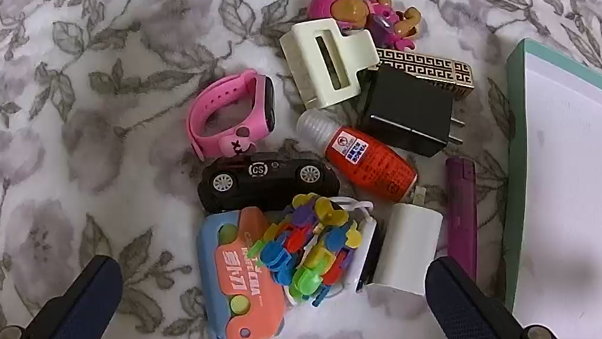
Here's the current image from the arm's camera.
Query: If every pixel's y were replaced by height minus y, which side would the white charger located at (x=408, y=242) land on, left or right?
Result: Right.
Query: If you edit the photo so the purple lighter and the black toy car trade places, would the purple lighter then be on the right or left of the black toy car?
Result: Left.
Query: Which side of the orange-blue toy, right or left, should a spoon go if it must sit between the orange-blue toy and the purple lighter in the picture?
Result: Right.
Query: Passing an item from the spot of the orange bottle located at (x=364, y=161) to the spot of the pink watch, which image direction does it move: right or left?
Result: Left.
